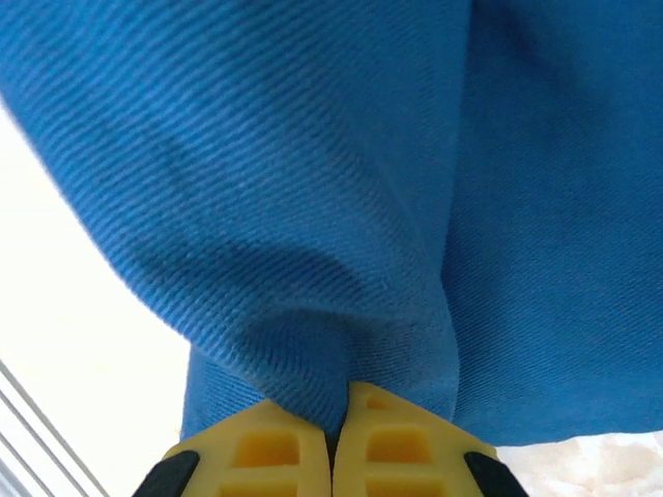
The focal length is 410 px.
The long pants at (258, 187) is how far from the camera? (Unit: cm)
5.9cm
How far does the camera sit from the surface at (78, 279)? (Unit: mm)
216mm
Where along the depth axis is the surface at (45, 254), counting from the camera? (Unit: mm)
216mm
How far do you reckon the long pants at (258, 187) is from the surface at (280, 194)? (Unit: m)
0.003m
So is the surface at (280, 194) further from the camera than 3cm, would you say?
Yes
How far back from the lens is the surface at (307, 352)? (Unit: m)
0.072m
